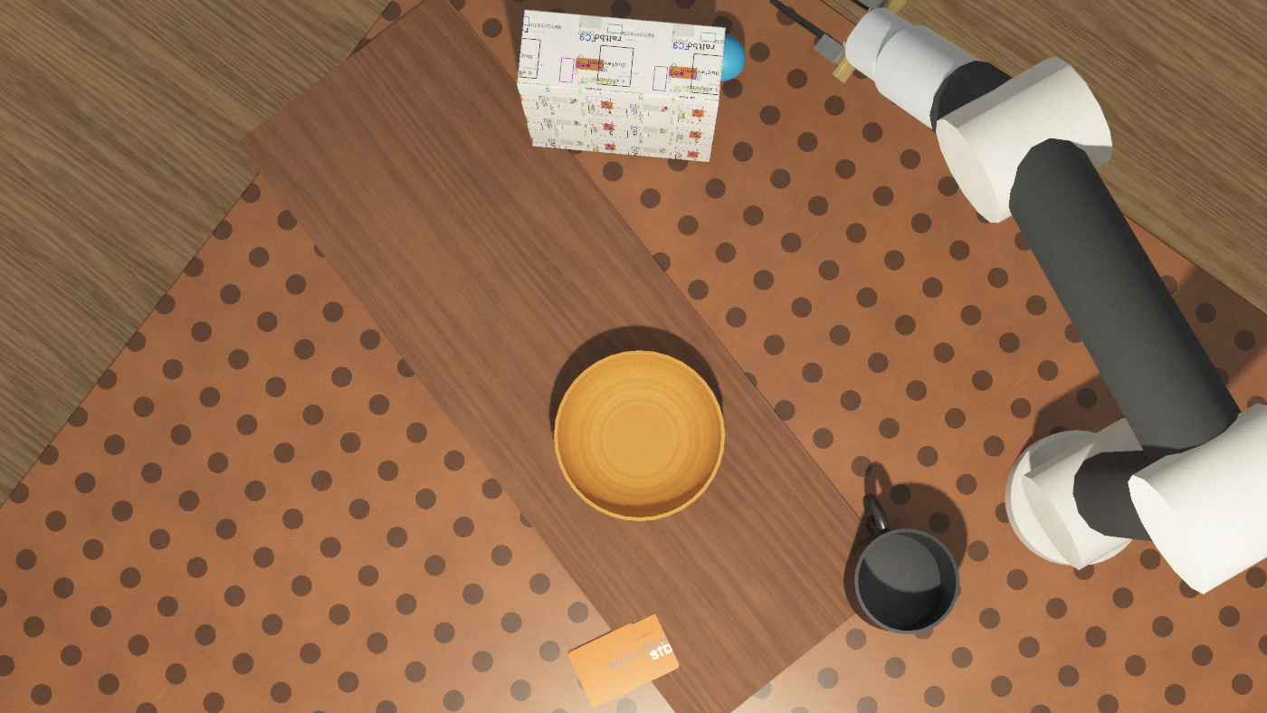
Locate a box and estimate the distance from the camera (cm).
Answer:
(620, 84), 147.8 cm

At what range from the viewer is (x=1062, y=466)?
1.52 metres

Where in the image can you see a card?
(623, 660)

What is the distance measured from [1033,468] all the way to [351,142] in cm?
68.6

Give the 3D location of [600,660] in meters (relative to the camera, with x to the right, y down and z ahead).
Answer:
(-0.029, 0.271, 1.638)

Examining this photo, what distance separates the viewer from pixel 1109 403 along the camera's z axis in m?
1.67

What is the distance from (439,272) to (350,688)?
38.3 centimetres

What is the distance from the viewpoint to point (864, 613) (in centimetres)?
156.9

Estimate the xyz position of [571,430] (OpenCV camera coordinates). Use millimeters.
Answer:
(-56, 66, 1643)

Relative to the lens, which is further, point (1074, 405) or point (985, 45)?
point (985, 45)

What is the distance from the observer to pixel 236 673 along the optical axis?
1642 mm

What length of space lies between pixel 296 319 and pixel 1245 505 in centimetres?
86.9

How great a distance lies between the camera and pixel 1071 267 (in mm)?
1311

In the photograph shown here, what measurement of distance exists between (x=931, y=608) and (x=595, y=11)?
0.63 metres

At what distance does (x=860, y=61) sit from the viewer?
150.8 centimetres

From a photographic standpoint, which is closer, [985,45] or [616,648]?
[616,648]

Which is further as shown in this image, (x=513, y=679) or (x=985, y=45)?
(x=985, y=45)

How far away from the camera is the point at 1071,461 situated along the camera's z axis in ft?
5.00

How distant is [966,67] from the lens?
4.670 feet
